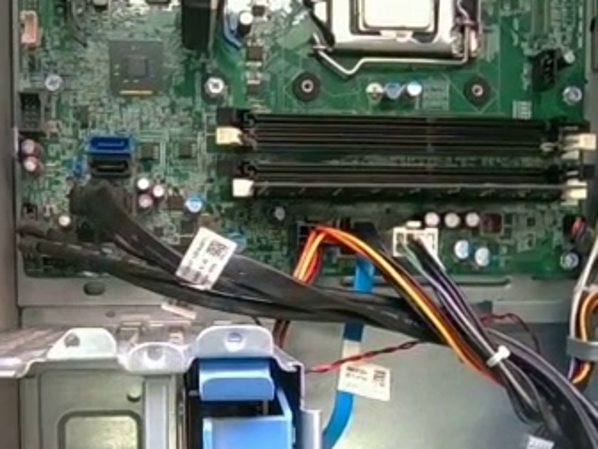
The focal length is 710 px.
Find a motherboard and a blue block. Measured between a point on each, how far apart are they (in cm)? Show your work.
Motherboard: at (273, 63), depth ≈ 29.6 cm
Blue block: at (246, 448), depth ≈ 16.3 cm
Difference in the image plane ≈ 13.8 cm
Depth difference = 29.6 − 16.3 = 13.3 cm
Total distance = √(difference in the image plane² + depth difference²) = √(13.8² + 13.3²) = 19.2 cm
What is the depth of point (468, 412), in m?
0.333
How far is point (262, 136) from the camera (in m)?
0.287
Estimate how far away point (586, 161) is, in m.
0.316
